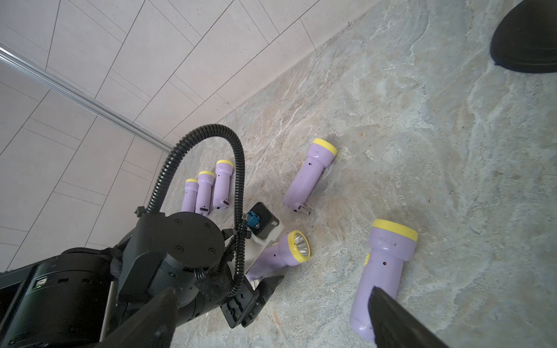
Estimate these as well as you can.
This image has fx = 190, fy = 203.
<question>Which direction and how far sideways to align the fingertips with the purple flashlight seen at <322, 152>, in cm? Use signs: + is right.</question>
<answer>8.4</answer>
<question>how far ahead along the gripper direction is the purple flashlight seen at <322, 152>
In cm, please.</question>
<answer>25.0</answer>
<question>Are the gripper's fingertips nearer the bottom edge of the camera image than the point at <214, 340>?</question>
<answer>no</answer>
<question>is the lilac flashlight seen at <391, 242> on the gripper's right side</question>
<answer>yes</answer>
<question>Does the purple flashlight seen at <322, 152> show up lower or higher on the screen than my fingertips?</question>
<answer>higher</answer>
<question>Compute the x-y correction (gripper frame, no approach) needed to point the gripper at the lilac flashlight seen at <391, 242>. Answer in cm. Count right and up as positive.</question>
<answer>[13.1, -5.8]</answer>
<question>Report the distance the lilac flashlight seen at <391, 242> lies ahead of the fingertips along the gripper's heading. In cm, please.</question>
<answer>10.1</answer>
